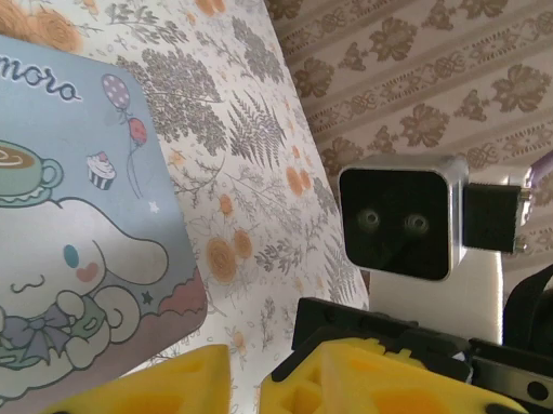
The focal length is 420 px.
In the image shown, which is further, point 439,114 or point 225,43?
point 439,114

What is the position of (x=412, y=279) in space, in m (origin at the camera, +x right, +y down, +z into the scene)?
(0.050, 0.027, 0.155)

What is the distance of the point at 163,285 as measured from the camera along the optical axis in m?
0.179

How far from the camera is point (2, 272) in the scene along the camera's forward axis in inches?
4.84

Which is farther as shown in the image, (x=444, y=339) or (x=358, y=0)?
(x=358, y=0)

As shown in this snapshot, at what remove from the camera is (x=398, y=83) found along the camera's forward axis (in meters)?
0.650

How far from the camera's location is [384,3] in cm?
64.4

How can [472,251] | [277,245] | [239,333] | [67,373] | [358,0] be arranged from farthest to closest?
[358,0] → [277,245] → [239,333] → [472,251] → [67,373]

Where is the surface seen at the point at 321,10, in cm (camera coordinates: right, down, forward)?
(7.4, -32.0, 68.4)

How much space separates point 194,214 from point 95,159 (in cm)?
17.2

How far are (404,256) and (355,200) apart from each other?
27 millimetres

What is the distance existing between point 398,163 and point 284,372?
8.0cm

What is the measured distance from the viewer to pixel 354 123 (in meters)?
0.686

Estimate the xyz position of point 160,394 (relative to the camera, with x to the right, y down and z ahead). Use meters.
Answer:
(-0.020, 0.032, 0.071)

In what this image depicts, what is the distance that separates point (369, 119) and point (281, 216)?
28.5 cm

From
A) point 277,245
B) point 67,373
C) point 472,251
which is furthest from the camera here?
point 277,245

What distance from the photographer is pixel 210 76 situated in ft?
1.425

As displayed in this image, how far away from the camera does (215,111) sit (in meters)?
0.423

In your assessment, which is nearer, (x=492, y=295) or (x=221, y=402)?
(x=221, y=402)

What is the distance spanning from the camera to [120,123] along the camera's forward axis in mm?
186

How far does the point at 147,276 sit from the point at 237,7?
49.1 centimetres

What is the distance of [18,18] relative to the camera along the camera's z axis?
0.810 ft

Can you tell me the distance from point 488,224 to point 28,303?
150 millimetres
